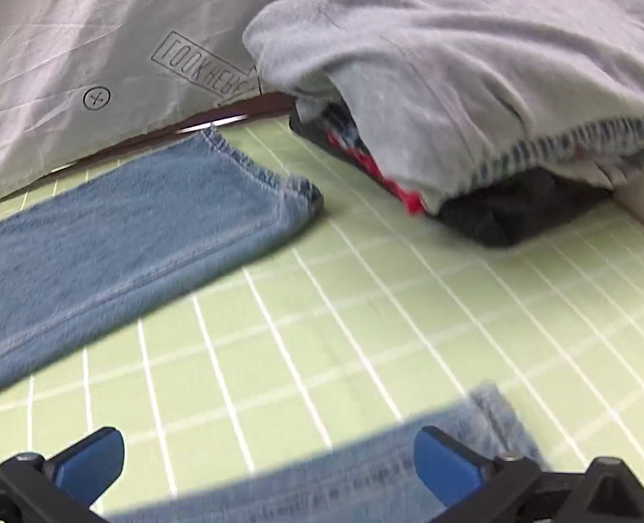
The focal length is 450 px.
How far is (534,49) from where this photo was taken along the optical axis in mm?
213

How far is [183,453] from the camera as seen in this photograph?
196 millimetres

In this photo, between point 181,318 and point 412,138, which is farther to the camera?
point 181,318

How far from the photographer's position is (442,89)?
0.667ft

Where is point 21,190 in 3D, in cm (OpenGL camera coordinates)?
(-34.5, 9.5, -44.0)

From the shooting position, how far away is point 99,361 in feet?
0.795

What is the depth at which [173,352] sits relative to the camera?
9.74 inches

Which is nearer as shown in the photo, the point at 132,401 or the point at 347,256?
the point at 132,401

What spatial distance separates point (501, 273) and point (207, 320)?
0.200m

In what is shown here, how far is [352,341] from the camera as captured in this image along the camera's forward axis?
25.3 cm

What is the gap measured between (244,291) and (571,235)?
0.879ft

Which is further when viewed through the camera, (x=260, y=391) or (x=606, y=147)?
(x=606, y=147)

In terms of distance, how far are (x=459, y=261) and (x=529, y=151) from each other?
9.5 cm

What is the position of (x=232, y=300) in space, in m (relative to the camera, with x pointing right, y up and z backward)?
(-0.057, -0.024, -0.282)

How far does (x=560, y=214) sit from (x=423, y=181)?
191 mm

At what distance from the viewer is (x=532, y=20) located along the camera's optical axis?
0.235 m

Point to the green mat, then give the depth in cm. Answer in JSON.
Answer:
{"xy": [385, 310], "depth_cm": 27.2}

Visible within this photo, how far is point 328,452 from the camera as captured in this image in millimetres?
188
